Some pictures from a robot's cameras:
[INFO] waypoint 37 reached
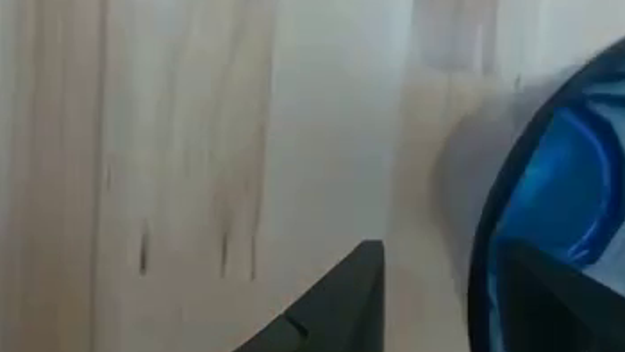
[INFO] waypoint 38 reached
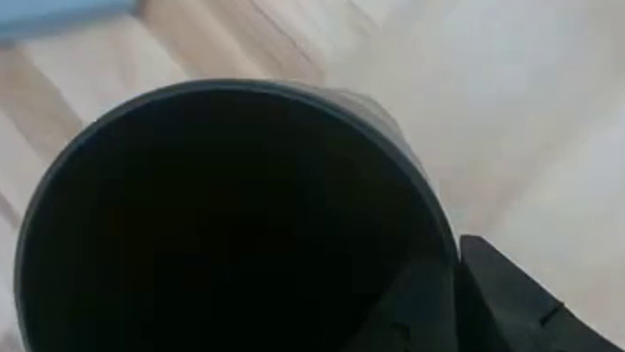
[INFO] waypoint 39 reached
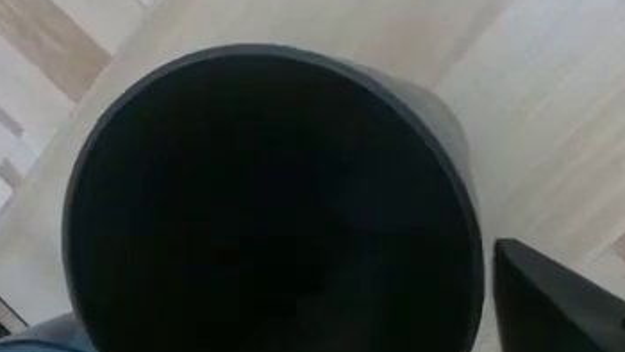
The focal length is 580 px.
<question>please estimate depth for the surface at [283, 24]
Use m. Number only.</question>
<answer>0.231</answer>
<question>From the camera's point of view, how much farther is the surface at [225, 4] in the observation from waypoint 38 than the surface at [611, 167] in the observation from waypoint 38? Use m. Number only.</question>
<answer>0.212</answer>
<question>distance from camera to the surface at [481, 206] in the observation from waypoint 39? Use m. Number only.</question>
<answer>0.220</answer>
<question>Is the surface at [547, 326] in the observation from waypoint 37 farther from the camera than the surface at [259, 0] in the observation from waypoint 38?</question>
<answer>No</answer>
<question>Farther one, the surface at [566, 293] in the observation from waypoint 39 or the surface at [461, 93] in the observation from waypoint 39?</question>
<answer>surface at [461, 93] in the observation from waypoint 39</answer>
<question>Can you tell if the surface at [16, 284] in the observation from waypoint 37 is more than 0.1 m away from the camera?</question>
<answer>Yes</answer>
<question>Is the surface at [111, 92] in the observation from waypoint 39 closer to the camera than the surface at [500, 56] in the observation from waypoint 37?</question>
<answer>No</answer>
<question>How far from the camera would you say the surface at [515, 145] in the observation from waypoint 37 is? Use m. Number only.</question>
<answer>0.194</answer>
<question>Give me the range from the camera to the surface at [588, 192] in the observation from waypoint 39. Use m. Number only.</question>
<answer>0.206</answer>
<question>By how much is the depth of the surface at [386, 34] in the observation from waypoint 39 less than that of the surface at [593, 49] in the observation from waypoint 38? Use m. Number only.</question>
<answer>0.035</answer>
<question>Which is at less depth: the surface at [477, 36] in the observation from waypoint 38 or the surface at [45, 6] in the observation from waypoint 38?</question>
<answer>surface at [477, 36] in the observation from waypoint 38</answer>
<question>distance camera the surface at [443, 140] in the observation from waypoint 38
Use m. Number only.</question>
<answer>0.271</answer>
